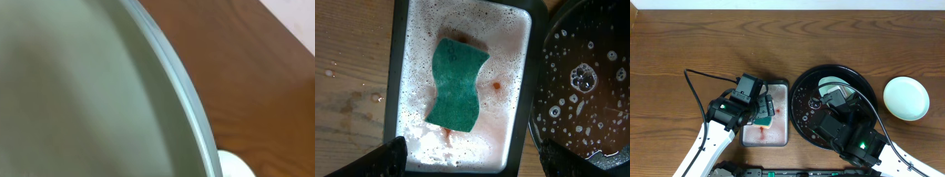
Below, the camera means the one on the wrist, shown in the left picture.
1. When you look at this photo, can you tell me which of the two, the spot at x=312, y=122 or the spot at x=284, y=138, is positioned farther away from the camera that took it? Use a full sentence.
Seen from the camera, of the spot at x=312, y=122 and the spot at x=284, y=138 the further one is the spot at x=312, y=122.
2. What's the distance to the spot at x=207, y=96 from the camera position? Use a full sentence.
Relative to the camera, the spot at x=207, y=96 sits at a depth of 507 mm.
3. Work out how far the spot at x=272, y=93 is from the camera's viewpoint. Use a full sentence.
In this image, the depth of the spot at x=272, y=93 is roughly 633 mm.
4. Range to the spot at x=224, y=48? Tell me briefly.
The depth at the spot at x=224, y=48 is 574 mm.
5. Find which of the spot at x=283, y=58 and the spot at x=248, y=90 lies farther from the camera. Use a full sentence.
Between the spot at x=283, y=58 and the spot at x=248, y=90, the object deeper in the scene is the spot at x=283, y=58.
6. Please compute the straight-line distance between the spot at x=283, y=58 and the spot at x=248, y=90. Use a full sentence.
A string stretched from the spot at x=283, y=58 to the spot at x=248, y=90 would measure 175 mm.
